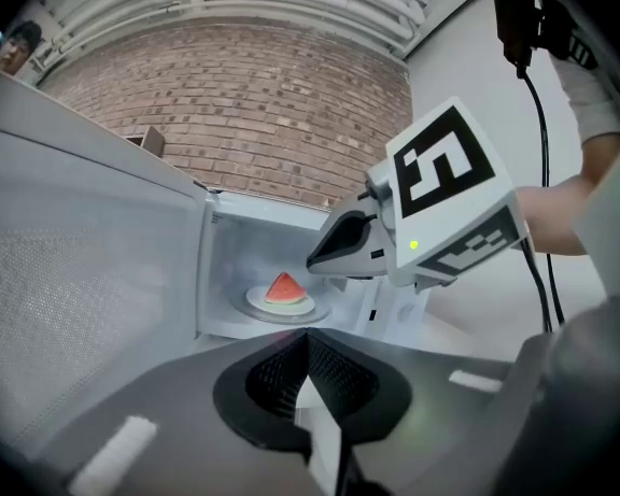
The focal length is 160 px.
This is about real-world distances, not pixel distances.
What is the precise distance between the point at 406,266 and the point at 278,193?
713 millimetres

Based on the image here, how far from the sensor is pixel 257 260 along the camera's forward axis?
502 mm

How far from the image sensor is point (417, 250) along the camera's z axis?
0.224 ft

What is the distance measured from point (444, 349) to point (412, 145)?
55.0cm

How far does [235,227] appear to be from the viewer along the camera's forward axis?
413 millimetres

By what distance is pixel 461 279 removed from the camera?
0.551 meters

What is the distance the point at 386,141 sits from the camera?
816mm

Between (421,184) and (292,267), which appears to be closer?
(421,184)

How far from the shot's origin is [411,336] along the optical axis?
0.954ft

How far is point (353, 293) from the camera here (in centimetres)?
32.3

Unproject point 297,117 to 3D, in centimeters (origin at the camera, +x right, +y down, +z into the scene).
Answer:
(-6.1, -65.2, 68.9)

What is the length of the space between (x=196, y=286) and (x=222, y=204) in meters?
0.130

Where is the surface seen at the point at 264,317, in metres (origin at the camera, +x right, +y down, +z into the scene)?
(-0.083, 0.127, 0.275)

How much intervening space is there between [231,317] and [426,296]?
1.227ft

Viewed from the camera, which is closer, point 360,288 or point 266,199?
point 266,199

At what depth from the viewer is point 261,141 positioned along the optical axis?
0.665 m

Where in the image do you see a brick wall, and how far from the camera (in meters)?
(248, 119), 0.636 meters

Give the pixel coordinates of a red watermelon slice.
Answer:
(286, 287)

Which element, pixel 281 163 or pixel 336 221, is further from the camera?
pixel 281 163
